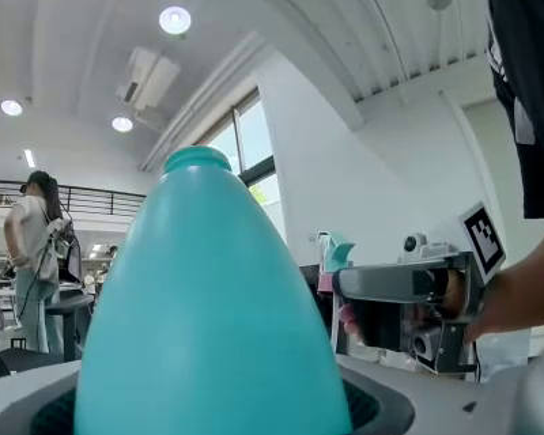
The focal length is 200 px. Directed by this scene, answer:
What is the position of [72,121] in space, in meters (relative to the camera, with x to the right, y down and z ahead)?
(-5.152, -3.039, 3.868)

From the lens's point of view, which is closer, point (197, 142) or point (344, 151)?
point (344, 151)

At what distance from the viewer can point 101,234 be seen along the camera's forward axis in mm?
4316

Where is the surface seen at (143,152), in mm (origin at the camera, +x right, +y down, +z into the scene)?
(-3852, -2207, 5594)

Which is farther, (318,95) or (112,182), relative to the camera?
(112,182)

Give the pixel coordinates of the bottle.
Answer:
[208, 374]

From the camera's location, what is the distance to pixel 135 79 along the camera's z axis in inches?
131.02

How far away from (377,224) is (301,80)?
7.750 ft

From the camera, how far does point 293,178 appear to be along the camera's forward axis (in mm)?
2977

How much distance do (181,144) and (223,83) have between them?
193.7 cm

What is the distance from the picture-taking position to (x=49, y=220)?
725 millimetres

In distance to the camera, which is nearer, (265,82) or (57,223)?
(57,223)

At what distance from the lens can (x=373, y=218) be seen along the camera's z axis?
7.492ft

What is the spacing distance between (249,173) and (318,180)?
145.2cm

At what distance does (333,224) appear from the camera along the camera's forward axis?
8.328ft

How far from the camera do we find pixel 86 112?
12.701 ft

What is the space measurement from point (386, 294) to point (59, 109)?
6967 millimetres

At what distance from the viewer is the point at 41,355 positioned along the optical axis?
0.412 metres
